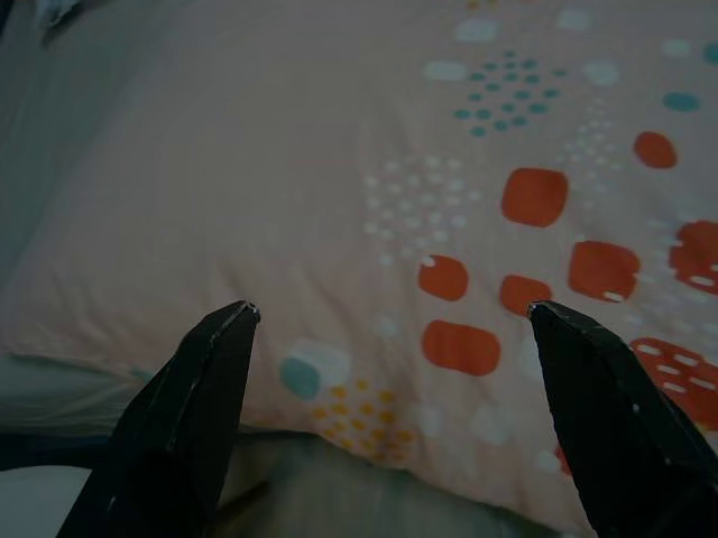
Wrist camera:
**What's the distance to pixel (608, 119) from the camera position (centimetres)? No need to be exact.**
24 cm

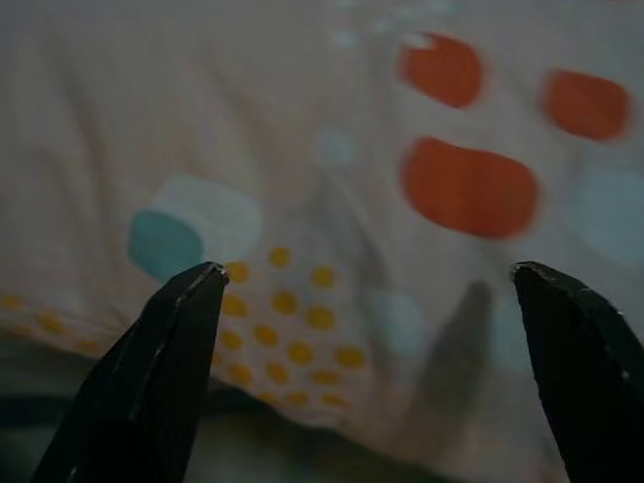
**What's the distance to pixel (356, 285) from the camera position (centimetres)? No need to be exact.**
15 cm

